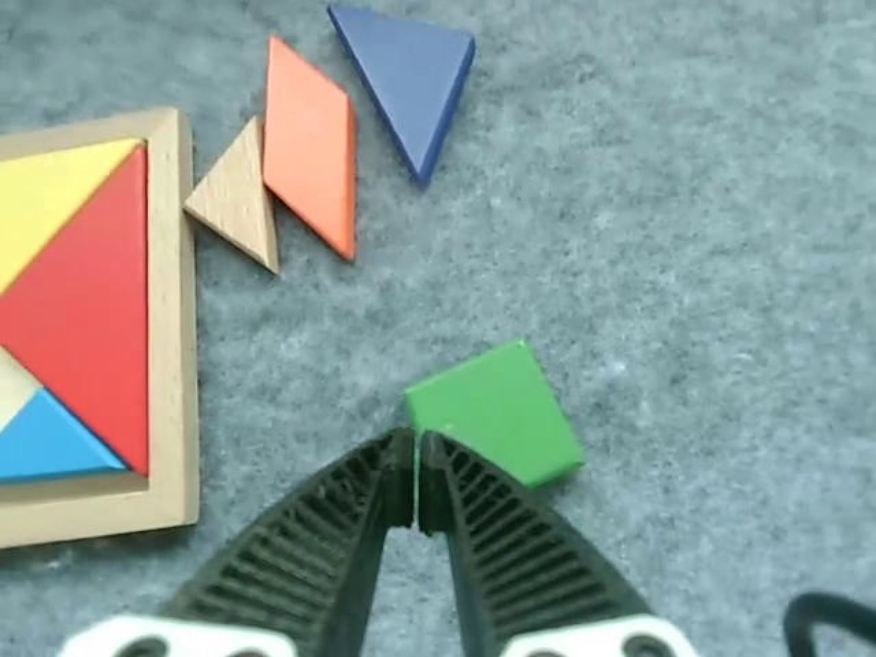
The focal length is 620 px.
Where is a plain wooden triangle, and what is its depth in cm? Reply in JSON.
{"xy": [236, 199], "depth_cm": 17.6}
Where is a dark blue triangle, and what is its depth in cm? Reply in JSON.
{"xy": [408, 75], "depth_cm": 17.8}
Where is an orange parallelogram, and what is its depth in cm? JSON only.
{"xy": [311, 144], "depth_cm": 17.8}
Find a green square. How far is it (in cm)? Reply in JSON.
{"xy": [493, 412], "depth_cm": 15.4}
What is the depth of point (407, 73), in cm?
17.9
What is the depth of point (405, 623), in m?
0.152
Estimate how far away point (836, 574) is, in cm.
14.7
